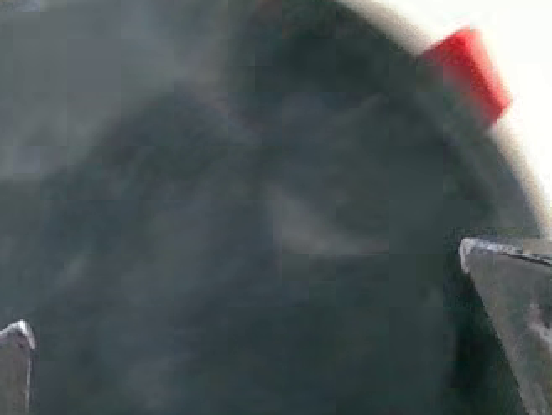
I'd like the distance from the camera to the point at 509,261. No need to be exact.
Answer:
about 100 mm
how far is the point at 220,194 from the point at 509,261 in real life
No need to be exact.
Answer:
about 78 mm
how far the point at 57,39 from the point at 544,380
No need to be exact.
Answer:
about 137 mm
